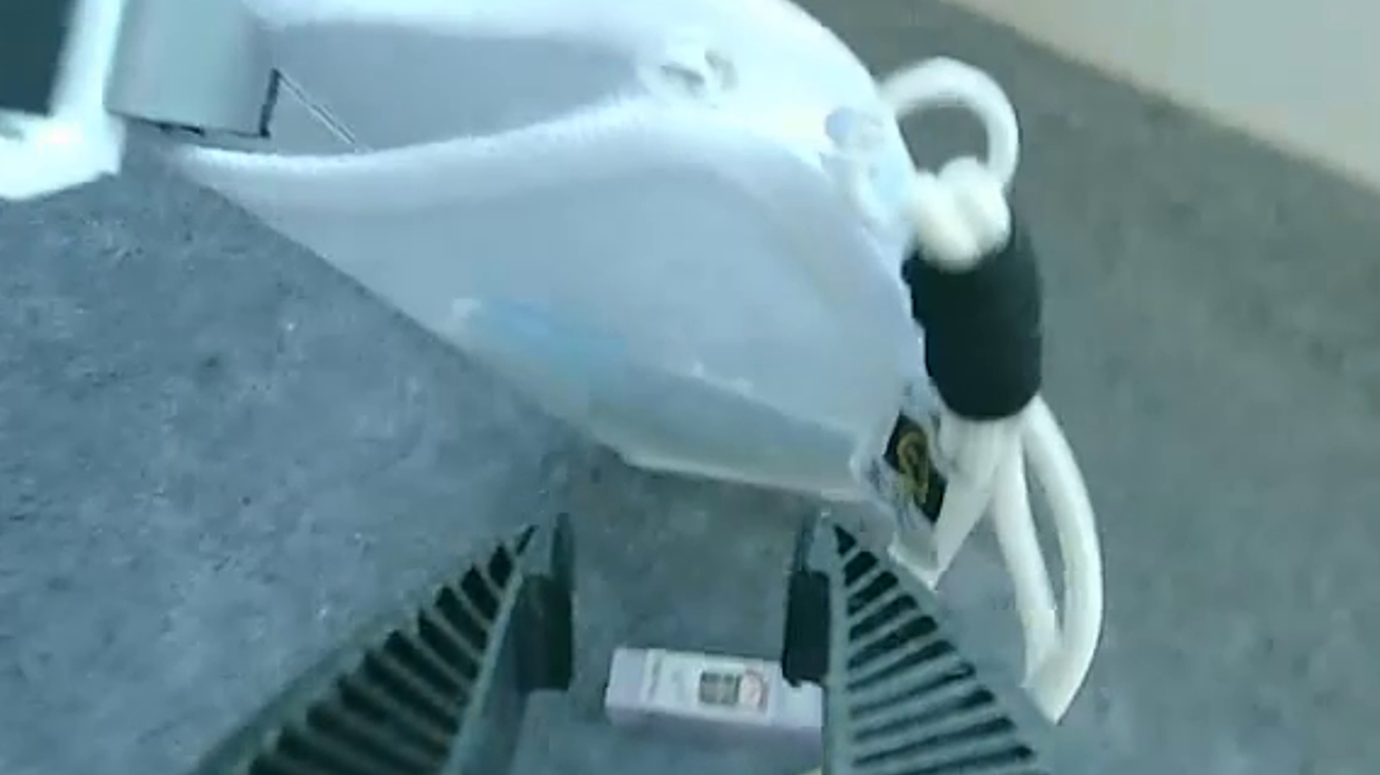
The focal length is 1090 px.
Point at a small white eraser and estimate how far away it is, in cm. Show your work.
Location: (715, 696)
Endpoints: (711, 736), (719, 656)
Span in the image = √((719 − 711)² + (736 − 656)²) = 80 px
Physical span ≈ 1.9 cm
Distance = focal length × physical span / span in the image = 1090 × 1.9 / 80 = 25.9 cm
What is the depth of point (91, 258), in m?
0.41
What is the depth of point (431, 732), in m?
0.09
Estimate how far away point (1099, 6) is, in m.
0.45
